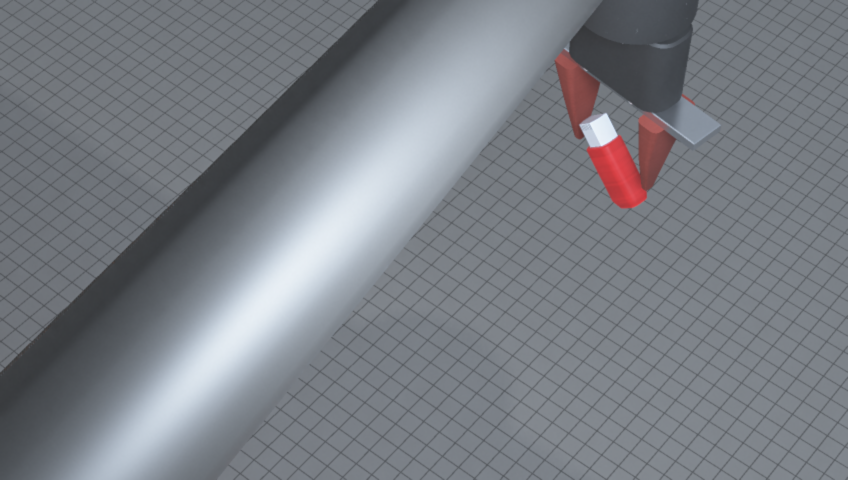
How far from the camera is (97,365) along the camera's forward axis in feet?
1.479

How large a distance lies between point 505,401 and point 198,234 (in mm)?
1436

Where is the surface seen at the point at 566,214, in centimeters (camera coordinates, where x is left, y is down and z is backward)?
(-17.6, -3.1, -208.8)

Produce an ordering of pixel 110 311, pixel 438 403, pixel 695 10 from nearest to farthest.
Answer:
pixel 110 311 < pixel 695 10 < pixel 438 403

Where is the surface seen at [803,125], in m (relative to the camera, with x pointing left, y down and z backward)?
(-0.490, -0.148, -2.186)

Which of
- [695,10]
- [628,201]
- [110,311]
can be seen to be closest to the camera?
[110,311]

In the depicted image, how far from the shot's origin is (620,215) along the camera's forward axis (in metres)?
2.087

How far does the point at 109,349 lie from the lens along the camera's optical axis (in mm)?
456

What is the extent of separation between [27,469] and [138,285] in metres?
0.072

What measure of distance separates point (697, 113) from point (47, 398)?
539 mm

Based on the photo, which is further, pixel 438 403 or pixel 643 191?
pixel 438 403

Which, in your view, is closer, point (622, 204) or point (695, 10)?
point (695, 10)

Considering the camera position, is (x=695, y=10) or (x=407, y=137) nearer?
(x=407, y=137)

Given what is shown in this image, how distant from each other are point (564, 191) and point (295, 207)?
161.4cm

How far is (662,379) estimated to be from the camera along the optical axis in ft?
6.333

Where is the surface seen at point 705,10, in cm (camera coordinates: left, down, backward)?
(-38.6, -31.5, -232.4)

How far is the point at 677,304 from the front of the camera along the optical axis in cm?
199.9

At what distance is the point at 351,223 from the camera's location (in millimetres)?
525

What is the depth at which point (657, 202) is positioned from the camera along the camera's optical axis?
2101 millimetres

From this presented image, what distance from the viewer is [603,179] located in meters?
0.986

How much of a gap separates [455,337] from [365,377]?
4.64 inches

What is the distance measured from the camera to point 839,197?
2.107m

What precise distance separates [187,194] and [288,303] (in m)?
0.051
